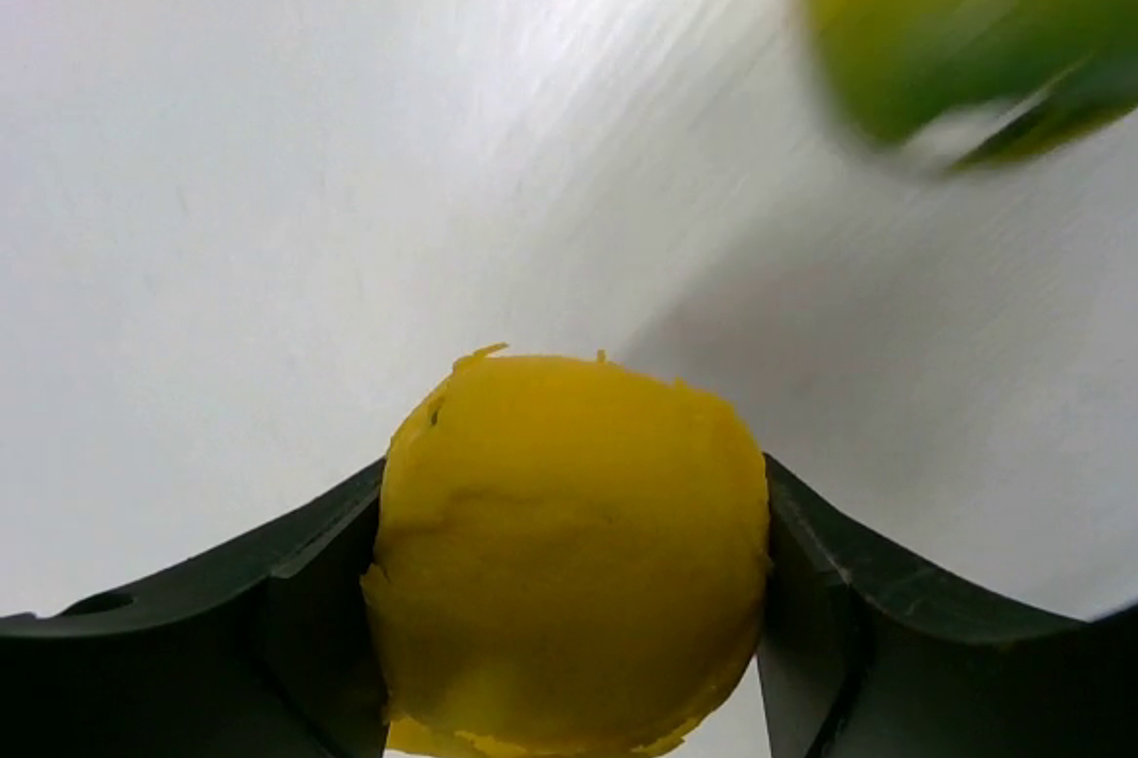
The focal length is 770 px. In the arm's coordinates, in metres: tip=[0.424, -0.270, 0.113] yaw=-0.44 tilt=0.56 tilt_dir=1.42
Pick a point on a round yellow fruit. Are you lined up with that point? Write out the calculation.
Round yellow fruit: at (567, 590)
Where the gripper would land: (582, 466)
Gap right in the picture ~ 0.009 m
Gap up in the picture ~ 0.006 m (measured in the arm's xy plane; from this camera angle, the point appears below the landing spot)
Picture right, in the arm's axes = (cos(yaw), sin(yaw)) = (cos(-0.44), sin(-0.44)) = (0.905, -0.426)
Picture up, in the arm's axes = (-sin(yaw), cos(yaw)) = (0.426, 0.905)
Move = gap right * picture right + gap up * picture up = 0.009 * (0.905, -0.426) + 0.006 * (0.426, 0.905) = (0.011, 0.002) m
New position = tip + move = (0.424, -0.270) + (0.011, 0.002) = (0.435, -0.268) m
Length of the move = sqrt(0.011**2 + 0.002**2) = 0.011 m
Lined up (within 0.02 m)? 0.011 < 0.02, so yes
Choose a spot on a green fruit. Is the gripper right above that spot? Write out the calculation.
Green fruit: at (996, 22)
Where the gripper would land: (582, 466)
Gap right in the picture ~ 0.075 m
Gap up in the picture ~ 0.082 m
Picture right, in the arm's axes = (cos(yaw), sin(yaw)) = (cos(-0.44), sin(-0.44)) = (0.905, -0.426)
Picture up, in the arm's axes = (-sin(yaw), cos(yaw)) = (0.426, 0.905)
Move = gap right * picture right + gap up * picture up = 0.075 * (0.905, -0.426) + 0.082 * (0.426, 0.905) = (0.103, 0.042) m
New position = tip + move = (0.424, -0.270) + (0.103, 0.042) = (0.527, -0.228) m
Length of the move = sqrt(0.103**2 + 0.042**2) = 0.111 m
Lined up (within 0.02 m)? 0.111 >= 0.02, so no
